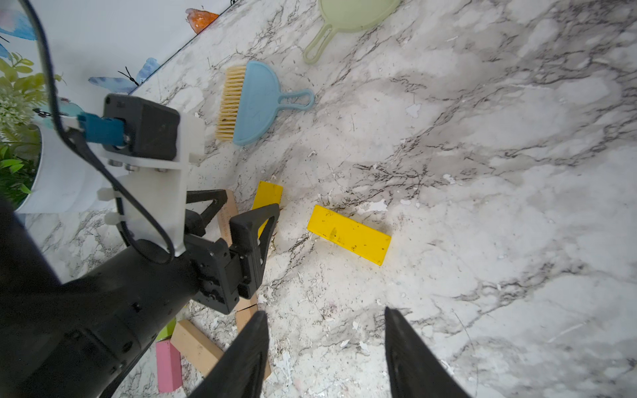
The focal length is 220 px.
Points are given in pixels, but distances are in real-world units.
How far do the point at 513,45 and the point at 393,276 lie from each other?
0.247 metres

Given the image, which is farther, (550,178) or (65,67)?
(65,67)

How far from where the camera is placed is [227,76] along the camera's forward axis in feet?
1.150

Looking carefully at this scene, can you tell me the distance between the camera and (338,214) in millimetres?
248

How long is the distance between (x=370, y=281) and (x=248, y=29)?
395mm

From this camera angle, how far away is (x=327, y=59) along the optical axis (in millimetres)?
298

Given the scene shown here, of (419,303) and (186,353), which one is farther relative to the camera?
(186,353)

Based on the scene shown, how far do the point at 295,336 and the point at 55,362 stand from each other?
208 mm

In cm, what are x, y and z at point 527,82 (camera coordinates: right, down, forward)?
(19.9, -10.3, 21.3)

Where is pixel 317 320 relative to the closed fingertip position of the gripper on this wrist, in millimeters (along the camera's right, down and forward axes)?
(-4, 81, 159)

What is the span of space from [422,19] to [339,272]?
0.289m

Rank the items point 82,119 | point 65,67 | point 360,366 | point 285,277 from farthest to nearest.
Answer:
point 65,67
point 285,277
point 360,366
point 82,119

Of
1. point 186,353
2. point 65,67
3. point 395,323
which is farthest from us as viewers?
point 65,67

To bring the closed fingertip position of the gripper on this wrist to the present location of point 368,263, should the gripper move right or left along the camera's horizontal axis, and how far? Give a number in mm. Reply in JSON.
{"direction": "right", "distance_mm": 52}

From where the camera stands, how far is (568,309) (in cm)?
18.2

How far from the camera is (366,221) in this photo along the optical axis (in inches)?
9.85

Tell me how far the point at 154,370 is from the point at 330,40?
1.676 feet

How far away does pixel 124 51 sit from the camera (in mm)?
424

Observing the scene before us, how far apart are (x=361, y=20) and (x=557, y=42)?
0.654 feet

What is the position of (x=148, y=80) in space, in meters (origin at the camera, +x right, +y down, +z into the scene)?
(-0.342, -0.218, 0.443)

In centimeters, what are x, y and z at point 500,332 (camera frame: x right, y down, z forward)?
(15.8, 11.1, 19.5)

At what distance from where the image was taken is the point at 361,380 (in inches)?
9.03

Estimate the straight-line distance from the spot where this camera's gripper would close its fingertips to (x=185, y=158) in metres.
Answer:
0.134

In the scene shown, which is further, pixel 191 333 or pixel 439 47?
pixel 191 333

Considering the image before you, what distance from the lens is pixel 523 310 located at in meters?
0.192

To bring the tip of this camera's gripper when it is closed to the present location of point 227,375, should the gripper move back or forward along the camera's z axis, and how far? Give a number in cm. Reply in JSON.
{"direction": "back", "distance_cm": 3.2}

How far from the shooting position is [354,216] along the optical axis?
0.256 metres
